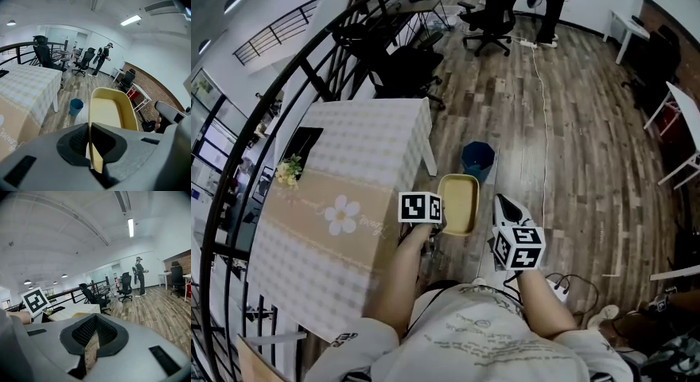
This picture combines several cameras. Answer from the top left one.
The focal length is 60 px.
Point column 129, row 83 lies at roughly 107.9 in from the camera.
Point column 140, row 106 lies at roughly 84.0 in from the camera.
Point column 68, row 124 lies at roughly 33.6 in from the camera.
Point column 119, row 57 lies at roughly 130.3 in from the camera.
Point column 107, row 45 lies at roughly 81.4 in from the camera.
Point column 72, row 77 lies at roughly 77.4 in from the camera.
